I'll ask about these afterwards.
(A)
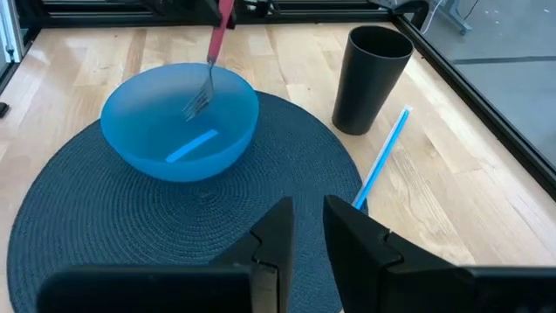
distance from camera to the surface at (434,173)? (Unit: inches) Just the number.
14.7
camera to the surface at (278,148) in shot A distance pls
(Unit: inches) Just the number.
14.8
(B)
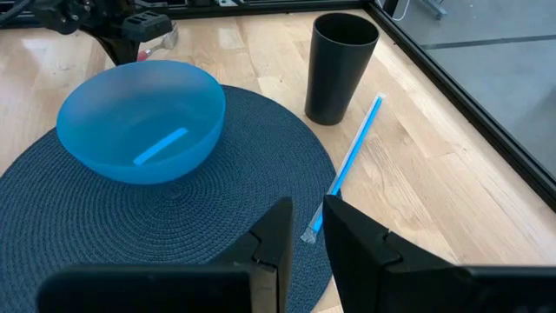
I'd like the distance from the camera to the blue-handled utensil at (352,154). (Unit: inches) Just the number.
14.5
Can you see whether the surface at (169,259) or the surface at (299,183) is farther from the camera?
surface at (299,183)
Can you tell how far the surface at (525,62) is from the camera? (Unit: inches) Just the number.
85.2
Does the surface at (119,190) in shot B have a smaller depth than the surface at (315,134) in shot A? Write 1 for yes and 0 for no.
1
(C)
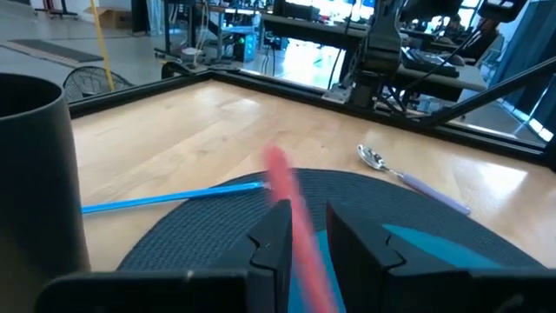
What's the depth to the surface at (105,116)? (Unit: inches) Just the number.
16.8
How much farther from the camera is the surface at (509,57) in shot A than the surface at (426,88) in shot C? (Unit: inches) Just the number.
57.3
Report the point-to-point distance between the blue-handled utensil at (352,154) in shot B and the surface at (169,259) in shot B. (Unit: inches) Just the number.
9.7
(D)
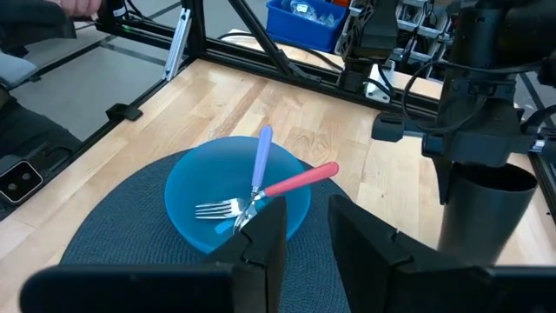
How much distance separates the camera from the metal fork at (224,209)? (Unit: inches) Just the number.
14.7
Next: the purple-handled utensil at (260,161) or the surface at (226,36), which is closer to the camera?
purple-handled utensil at (260,161)
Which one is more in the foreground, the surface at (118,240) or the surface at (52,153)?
surface at (118,240)
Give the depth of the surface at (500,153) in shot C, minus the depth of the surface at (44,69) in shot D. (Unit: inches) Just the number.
-55.5
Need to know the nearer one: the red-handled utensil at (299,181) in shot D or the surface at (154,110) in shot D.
red-handled utensil at (299,181) in shot D
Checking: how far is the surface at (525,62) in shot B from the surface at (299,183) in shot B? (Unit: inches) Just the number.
107.9
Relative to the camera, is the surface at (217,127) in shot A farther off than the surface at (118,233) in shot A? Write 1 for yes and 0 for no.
1
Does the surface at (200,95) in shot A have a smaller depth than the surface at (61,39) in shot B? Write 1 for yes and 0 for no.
1
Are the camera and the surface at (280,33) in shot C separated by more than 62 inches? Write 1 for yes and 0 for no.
0
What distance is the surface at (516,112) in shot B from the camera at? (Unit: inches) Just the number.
70.2
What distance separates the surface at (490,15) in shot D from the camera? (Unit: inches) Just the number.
8.9
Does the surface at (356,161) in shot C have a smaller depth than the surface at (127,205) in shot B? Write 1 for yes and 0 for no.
0
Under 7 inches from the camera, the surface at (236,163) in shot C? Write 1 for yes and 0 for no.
0
